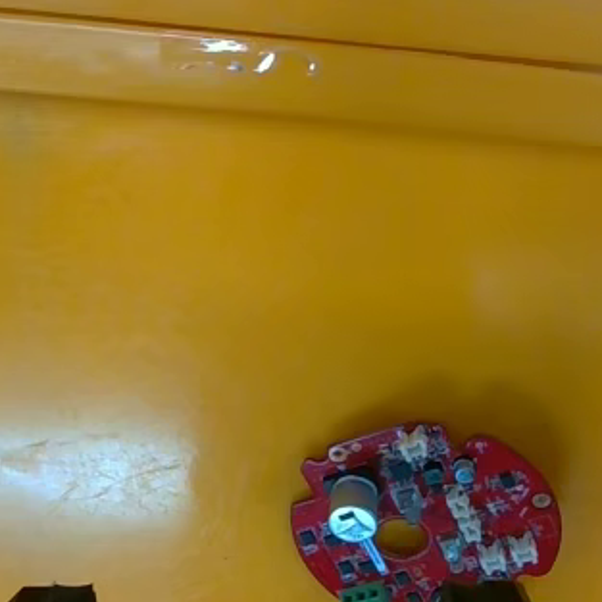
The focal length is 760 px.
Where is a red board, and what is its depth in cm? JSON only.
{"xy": [502, 514], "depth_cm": 25.4}
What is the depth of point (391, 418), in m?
0.255
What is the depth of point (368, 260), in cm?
23.4
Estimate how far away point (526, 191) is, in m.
0.227
